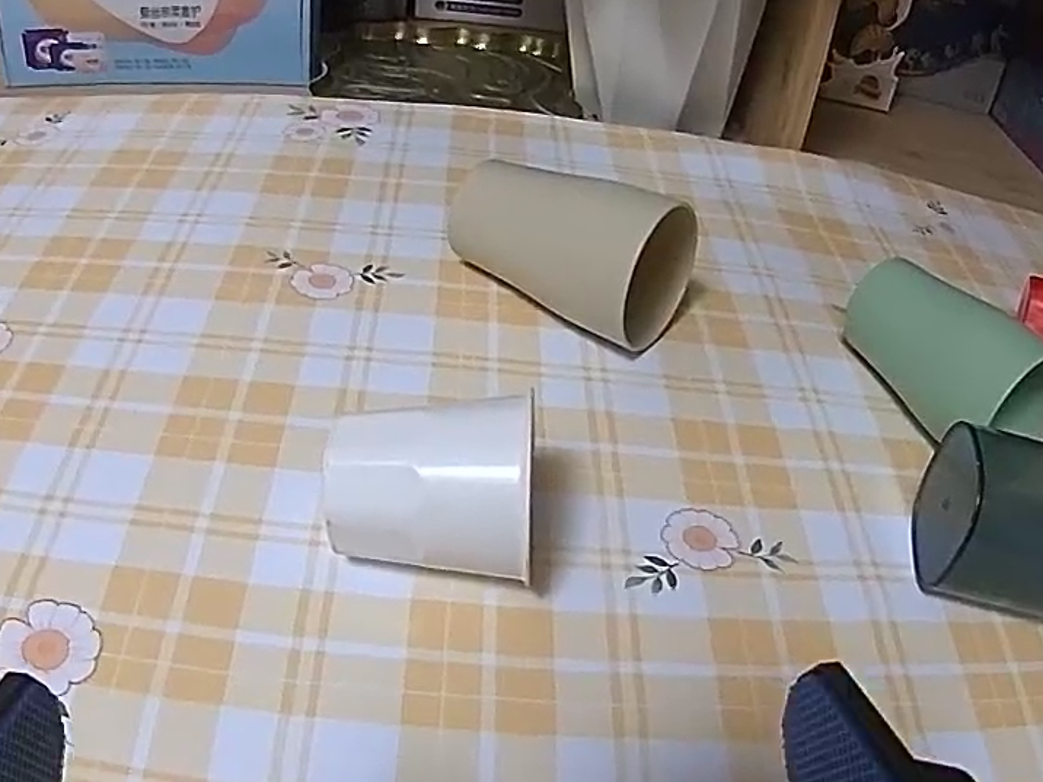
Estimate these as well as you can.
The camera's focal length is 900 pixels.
Is it accurate to tell a viewer of this photo that the beige cup at [606, 254] sits on the right side of the green cup at [946, 353]?
a. yes
b. no
b.
From the camera's view, is it untrue that the white cup at [420, 484] is not to the right of the green cup at [946, 353]?
a. yes
b. no
b.
If this photo were flipped left-to-right, would the white cup at [420, 484] appear to the right or left of the beige cup at [606, 254]?
a. left
b. right
b.
